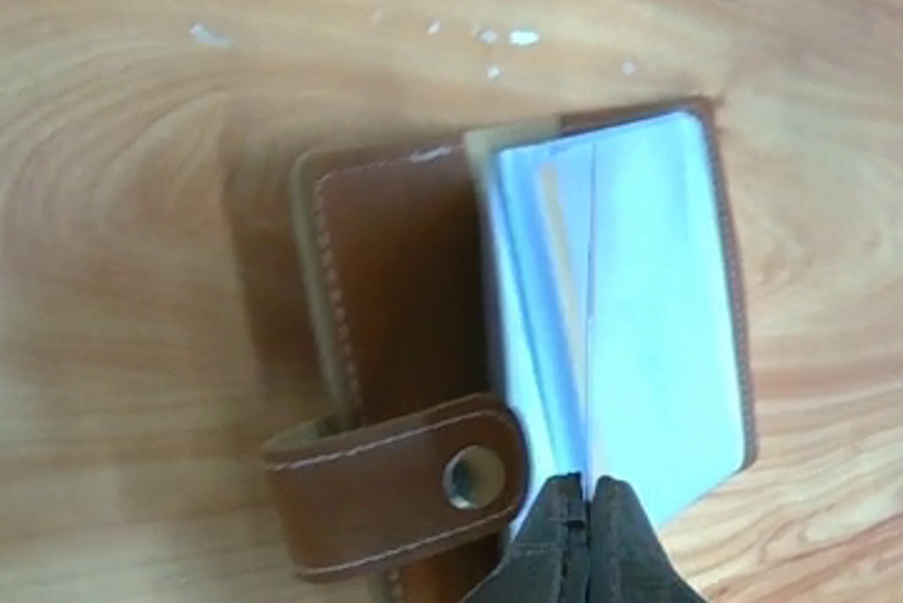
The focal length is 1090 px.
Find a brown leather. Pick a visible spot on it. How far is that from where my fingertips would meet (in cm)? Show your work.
Where the fingertips would meet: pixel (586, 501), depth ≈ 14.9 cm
Brown leather: pixel (376, 519), depth ≈ 18.1 cm
Ahead = object depth - fingertip depth = 18.1 - 14.9 = 3.2 cm
Right of the fingertips ≈ -3.5 cm
Down from the fingertips ≈ 0.7 cm
Distance = √(ahead² + right² + down²) = √(3.2² + (-3.5)² + 0.7²) = 4.8 cm
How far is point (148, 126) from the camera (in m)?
0.17
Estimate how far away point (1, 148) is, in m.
0.16
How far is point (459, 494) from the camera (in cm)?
18.9
